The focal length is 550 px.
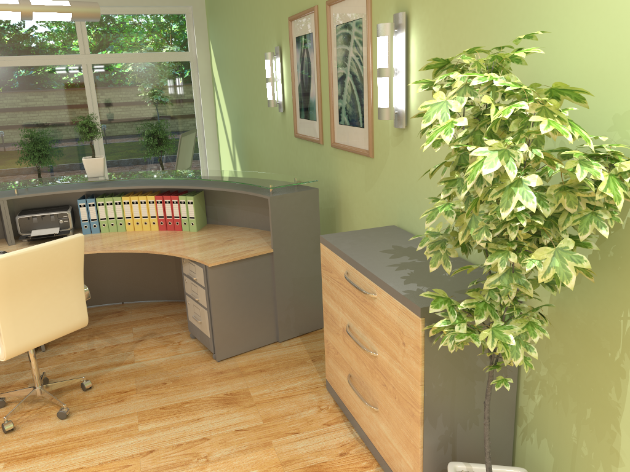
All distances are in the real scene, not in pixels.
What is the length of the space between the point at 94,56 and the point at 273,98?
15.0ft

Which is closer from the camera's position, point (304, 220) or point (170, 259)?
point (304, 220)

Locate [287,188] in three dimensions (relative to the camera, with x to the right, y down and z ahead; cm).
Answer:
(-19, -33, 387)

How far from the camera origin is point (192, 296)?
3777 millimetres

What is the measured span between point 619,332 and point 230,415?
2100 mm

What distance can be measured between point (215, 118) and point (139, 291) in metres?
4.79

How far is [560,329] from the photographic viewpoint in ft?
6.66

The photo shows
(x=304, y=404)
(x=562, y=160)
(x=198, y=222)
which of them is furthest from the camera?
(x=198, y=222)

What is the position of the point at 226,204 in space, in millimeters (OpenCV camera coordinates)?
(-711, -249, 4365)

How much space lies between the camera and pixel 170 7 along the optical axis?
8390 mm

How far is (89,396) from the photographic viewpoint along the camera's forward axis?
3.36 meters

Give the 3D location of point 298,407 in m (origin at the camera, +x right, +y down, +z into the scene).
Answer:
(-0.10, 0.99, 3.14)

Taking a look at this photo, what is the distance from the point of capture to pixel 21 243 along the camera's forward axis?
164 inches

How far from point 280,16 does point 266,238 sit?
2.12 metres

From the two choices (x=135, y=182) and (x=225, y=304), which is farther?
(x=135, y=182)

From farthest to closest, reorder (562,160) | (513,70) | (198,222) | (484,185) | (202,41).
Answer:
(202,41), (198,222), (513,70), (562,160), (484,185)

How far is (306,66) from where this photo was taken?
4334 millimetres

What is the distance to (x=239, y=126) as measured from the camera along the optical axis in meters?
7.16

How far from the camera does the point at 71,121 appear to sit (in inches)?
329

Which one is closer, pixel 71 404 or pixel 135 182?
pixel 71 404

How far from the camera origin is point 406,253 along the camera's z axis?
8.74 feet

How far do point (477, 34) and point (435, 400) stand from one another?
4.94 feet

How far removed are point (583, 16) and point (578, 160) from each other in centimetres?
68
